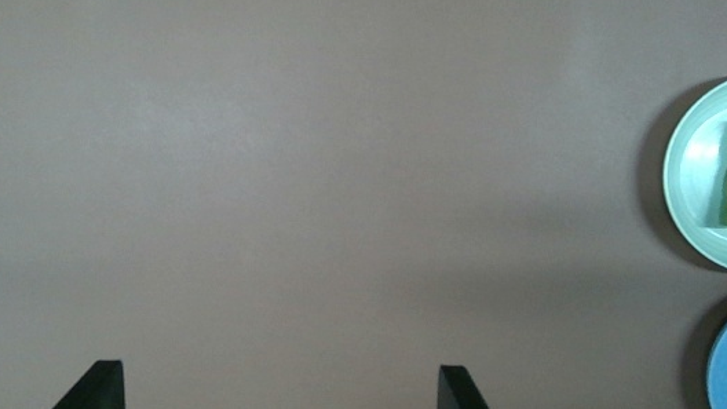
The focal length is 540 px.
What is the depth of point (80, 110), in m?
0.59
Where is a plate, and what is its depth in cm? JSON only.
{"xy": [701, 145], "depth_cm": 53.0}
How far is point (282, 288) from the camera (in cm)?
57.6
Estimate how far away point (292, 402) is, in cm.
58.1
